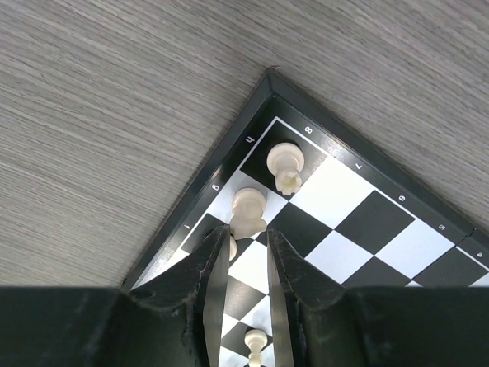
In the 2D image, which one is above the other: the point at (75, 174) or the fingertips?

the point at (75, 174)

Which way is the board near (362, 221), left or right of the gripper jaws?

right

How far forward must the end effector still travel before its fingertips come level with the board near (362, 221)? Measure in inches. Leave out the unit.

0.8

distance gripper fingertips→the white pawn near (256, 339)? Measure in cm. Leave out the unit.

10.8

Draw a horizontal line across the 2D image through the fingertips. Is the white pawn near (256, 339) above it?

no

